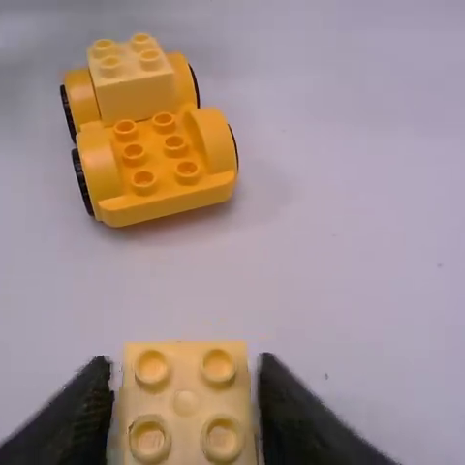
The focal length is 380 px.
Question: gap between jaw tips and the small block seen at (186,426) (centimeters)?
Answer: 1 cm

